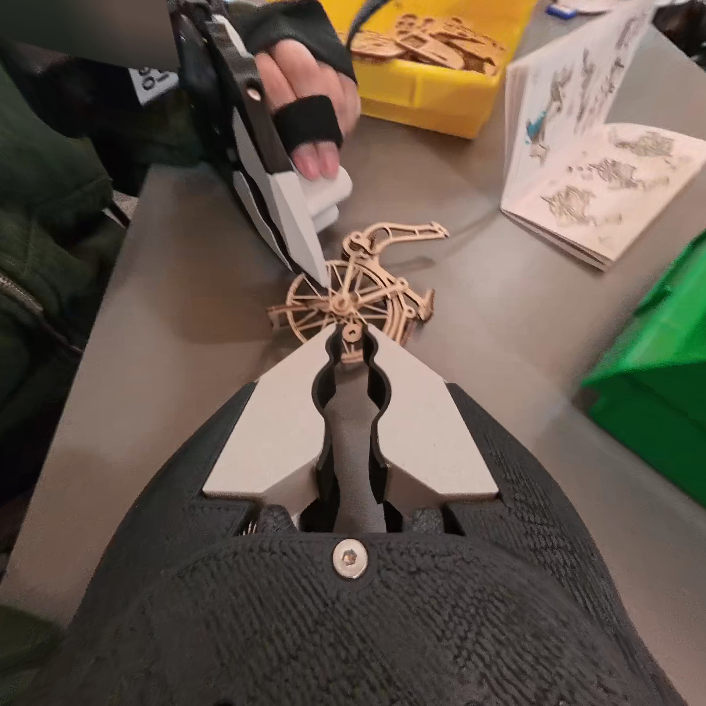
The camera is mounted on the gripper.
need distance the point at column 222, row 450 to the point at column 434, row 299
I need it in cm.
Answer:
17.1
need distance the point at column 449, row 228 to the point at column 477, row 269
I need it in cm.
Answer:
4.4
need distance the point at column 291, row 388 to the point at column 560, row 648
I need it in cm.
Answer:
7.7
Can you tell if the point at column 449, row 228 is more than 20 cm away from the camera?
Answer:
Yep
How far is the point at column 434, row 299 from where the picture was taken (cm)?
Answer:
20.6
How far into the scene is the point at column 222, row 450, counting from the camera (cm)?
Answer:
7.4
